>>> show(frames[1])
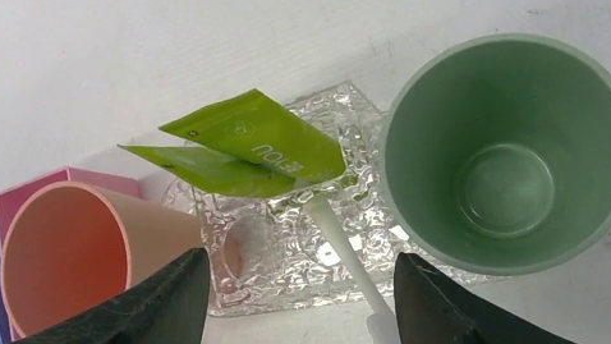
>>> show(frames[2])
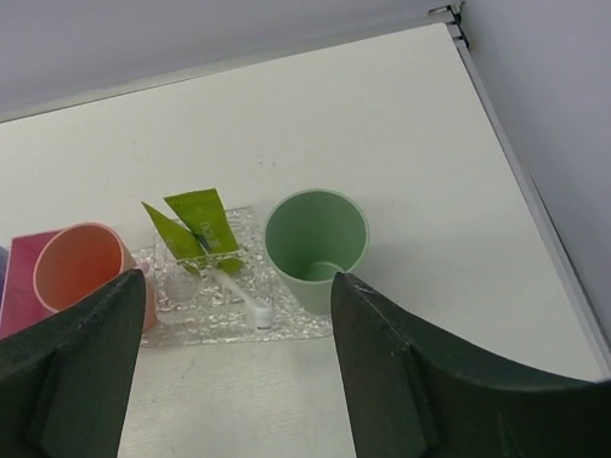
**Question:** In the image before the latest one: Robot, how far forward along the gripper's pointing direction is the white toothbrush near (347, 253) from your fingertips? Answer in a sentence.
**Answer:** The fingertips would draw even with the white toothbrush near (347, 253) after a forward move of 10.3 cm.

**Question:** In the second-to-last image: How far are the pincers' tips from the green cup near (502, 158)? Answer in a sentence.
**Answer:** From the fingertips, the distance to the green cup near (502, 158) comes to 19.3 cm.

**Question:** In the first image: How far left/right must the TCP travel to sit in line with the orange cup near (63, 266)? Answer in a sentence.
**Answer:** The lateral shift required before the jaws line up with the orange cup near (63, 266) is 13.9 cm left.

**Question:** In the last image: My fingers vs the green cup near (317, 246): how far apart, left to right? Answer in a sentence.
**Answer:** The arm's lateral step to align the jaws with the green cup near (317, 246) is 7.6 cm right.

